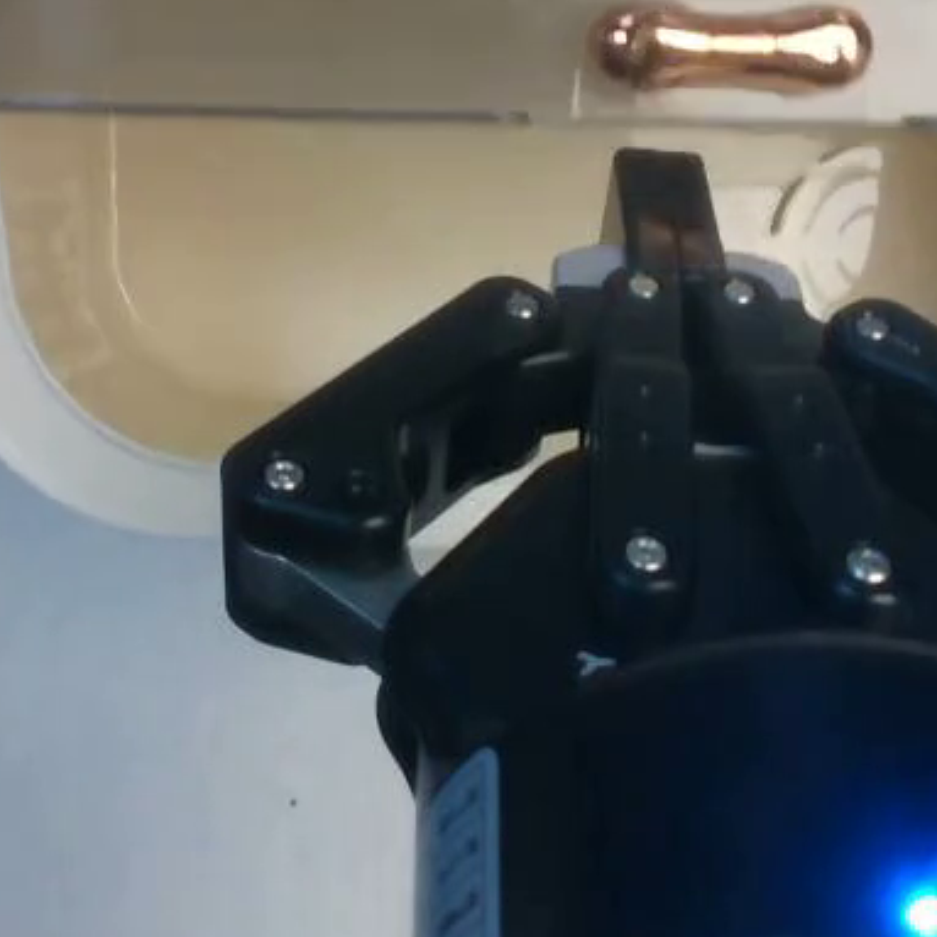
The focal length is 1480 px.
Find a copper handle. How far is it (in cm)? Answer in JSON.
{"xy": [737, 47], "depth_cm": 24.4}
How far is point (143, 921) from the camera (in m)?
0.540
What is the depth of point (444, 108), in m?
0.257
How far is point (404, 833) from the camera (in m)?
0.537
